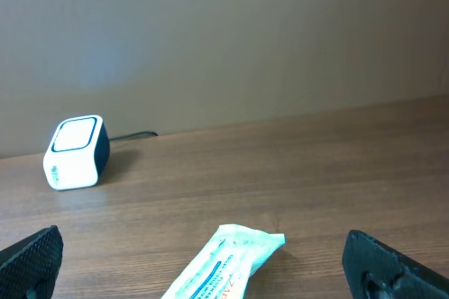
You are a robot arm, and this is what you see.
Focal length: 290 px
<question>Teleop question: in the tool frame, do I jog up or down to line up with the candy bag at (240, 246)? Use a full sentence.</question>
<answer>For pointing at the candy bag at (240, 246), the required vertical shift in the end effector's frame is down.</answer>
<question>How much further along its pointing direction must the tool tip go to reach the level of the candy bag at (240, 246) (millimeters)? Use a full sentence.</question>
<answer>In the gripper's forward direction, the gap from the tips to the candy bag at (240, 246) measures 147 millimeters.</answer>
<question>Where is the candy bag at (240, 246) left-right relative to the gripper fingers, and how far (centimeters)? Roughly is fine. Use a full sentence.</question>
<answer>With respect to the gripper tips, the lateral displacement of the candy bag at (240, 246) is 4 centimeters to the right.</answer>
